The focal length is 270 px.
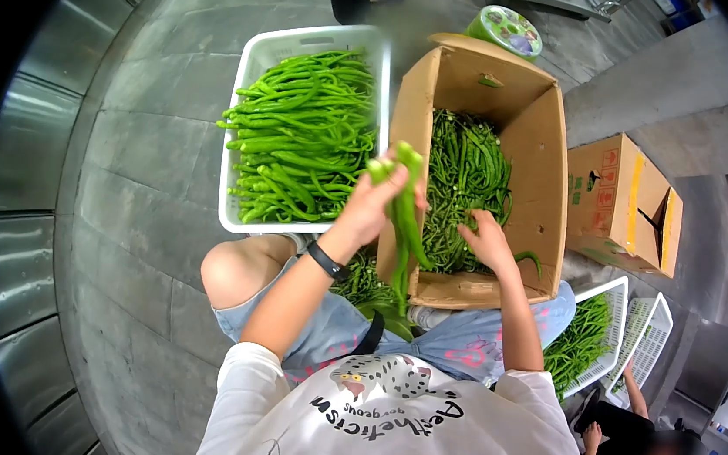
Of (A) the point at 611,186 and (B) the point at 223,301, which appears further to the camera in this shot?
(A) the point at 611,186

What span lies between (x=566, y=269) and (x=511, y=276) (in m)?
0.739

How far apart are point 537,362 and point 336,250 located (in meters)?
0.375

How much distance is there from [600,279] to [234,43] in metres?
1.876

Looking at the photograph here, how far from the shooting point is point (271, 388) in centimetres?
26.3

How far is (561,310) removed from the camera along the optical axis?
0.442 meters

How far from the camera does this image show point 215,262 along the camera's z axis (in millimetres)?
347

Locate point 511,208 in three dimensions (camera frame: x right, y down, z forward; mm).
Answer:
(428, -60, 694)

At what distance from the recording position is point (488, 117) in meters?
0.752

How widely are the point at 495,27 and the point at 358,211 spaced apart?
803 mm

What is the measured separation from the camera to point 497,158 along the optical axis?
2.417 feet

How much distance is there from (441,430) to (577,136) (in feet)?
3.126

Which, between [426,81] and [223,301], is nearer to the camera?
[223,301]

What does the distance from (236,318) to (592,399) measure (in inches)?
66.91

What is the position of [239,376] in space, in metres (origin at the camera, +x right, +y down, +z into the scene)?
(-0.152, 0.172, 0.255)

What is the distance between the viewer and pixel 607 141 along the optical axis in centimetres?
51.1

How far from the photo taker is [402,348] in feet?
1.615

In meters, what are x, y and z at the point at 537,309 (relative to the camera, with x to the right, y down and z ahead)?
(0.381, 0.178, 0.477)

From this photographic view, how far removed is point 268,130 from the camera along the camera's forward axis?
1.653 feet

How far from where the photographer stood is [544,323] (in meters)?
0.451
